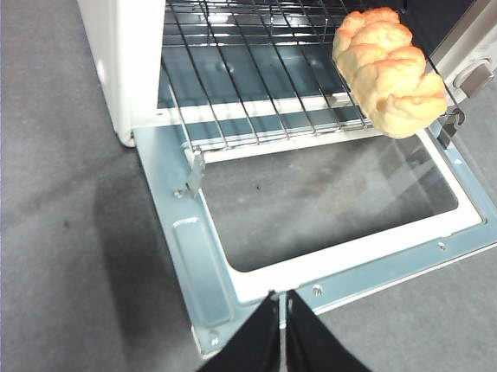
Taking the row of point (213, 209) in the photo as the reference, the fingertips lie below it.
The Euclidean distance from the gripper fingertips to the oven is 22.3cm.
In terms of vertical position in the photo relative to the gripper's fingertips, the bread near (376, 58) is further up.
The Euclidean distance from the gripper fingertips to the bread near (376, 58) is 23.0cm.
